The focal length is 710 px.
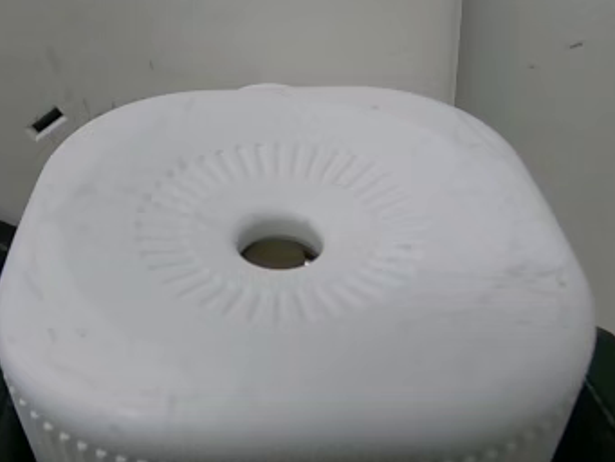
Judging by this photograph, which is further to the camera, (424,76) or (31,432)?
(424,76)

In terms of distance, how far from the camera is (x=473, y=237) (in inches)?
2.85

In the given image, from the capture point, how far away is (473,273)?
68mm

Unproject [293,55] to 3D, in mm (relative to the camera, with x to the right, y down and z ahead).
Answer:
(-2, -25, 103)

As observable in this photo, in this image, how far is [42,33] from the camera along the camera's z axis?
4.02 inches

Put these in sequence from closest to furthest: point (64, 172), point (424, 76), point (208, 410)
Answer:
point (208, 410) → point (64, 172) → point (424, 76)

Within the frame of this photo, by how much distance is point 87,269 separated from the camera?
0.213ft

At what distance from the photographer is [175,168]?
0.08m

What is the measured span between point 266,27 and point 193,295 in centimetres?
5.1

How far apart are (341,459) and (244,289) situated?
17mm

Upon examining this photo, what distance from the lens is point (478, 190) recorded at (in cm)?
7.8

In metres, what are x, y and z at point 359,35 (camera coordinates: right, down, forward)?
(0.007, -0.027, 0.102)

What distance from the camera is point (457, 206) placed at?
7.6cm

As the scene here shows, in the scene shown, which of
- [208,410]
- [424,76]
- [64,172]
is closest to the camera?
[208,410]

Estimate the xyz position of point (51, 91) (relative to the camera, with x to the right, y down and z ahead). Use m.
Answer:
(-0.041, -0.022, 0.109)

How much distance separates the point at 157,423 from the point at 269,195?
2.9 centimetres

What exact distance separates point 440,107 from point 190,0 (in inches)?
1.49

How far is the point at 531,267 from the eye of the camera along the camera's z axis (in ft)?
0.23

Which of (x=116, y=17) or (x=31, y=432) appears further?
(x=116, y=17)

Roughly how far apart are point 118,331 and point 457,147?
44mm

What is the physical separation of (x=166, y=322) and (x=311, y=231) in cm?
2.0

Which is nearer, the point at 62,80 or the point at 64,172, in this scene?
the point at 64,172

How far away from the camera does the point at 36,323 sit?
61 millimetres
